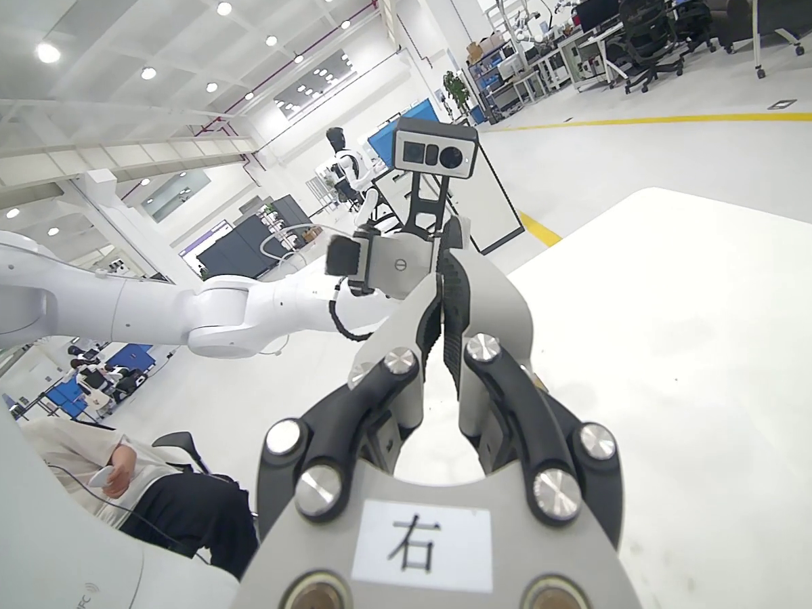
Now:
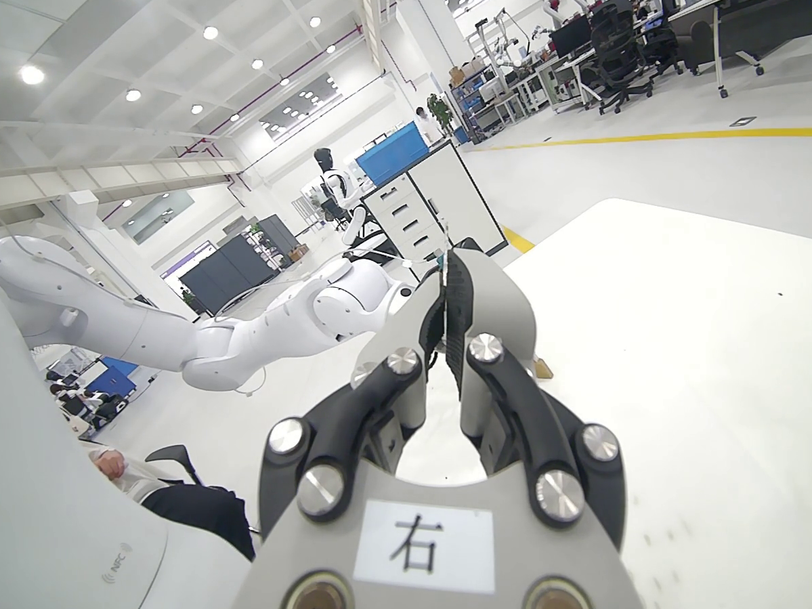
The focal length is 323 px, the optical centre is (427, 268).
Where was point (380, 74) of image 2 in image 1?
[396, 50]
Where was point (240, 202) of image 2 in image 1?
[255, 182]
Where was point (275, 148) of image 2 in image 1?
[289, 127]
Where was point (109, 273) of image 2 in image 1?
[128, 251]
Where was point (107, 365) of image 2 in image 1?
[125, 341]
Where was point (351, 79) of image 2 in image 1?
[365, 56]
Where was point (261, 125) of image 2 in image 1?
[276, 104]
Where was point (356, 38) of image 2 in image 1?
[371, 13]
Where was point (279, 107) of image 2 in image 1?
[293, 85]
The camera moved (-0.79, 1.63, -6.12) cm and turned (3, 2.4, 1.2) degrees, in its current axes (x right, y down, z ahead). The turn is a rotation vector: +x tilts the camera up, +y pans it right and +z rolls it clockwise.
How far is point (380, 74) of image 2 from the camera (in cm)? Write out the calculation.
In image 1: (396, 50)
Lens distortion: small
Without the rotation = (396, 50) rotated by (-3, -2.4, -1.2) degrees = (379, 74)
Parallax in x = 379 − 380 = -1 px, too small to triangulate
Depth by eye ≈ 681.6 cm
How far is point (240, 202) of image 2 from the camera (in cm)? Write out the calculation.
In image 1: (255, 182)
Lens distortion: small
Without the rotation = (255, 182) rotated by (-3, -2.4, -1.2) degrees = (238, 202)
Parallax in x = 238 − 240 = -2 px, too small to triangulate
Depth by eye ≈ 692.5 cm
